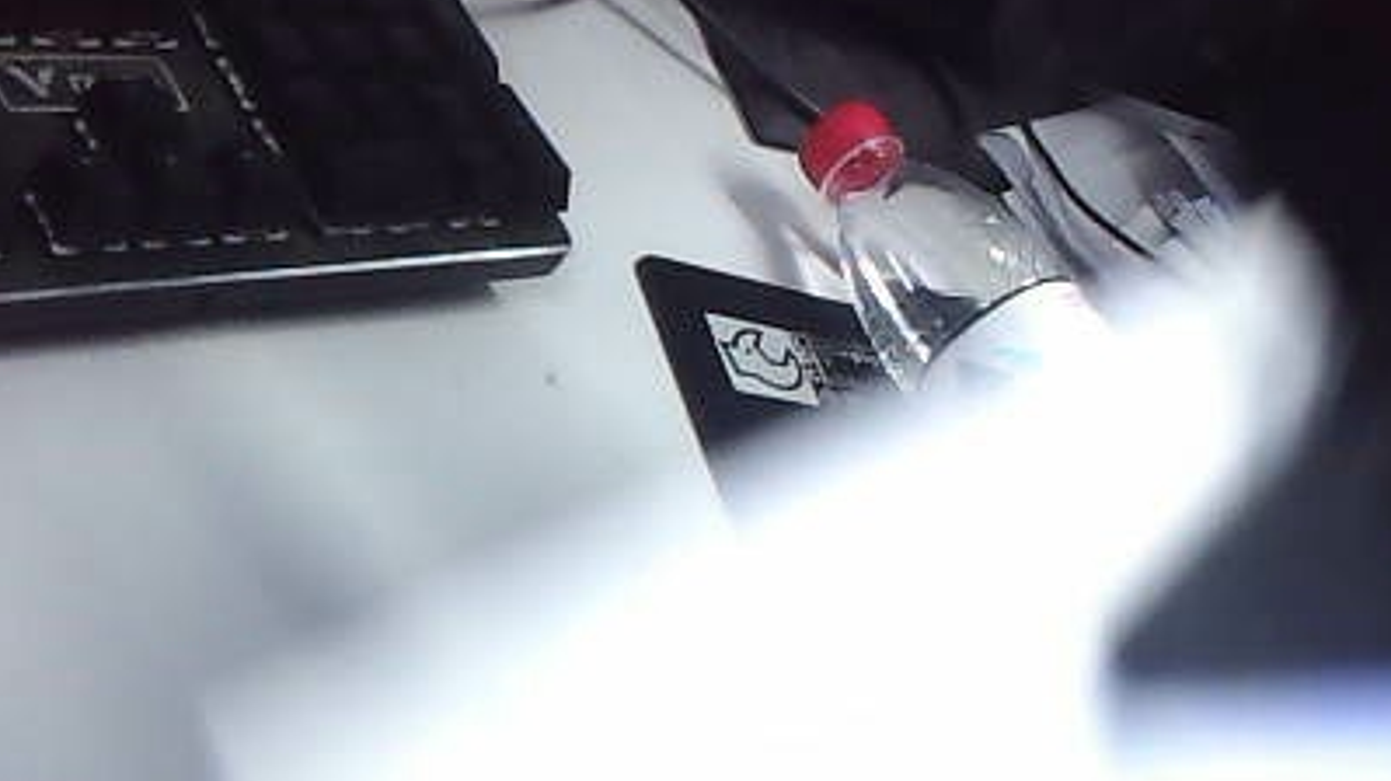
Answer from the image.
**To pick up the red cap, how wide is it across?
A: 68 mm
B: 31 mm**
B

